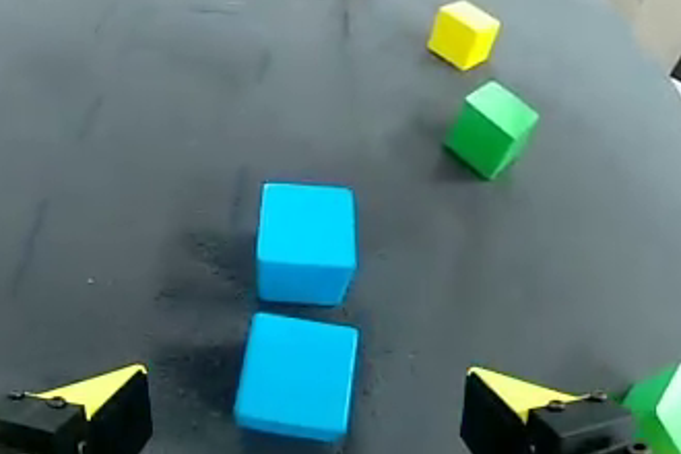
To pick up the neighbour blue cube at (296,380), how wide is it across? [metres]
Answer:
about 0.029 m
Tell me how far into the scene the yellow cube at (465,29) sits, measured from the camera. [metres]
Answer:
about 0.227 m
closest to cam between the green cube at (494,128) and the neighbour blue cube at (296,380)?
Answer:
the neighbour blue cube
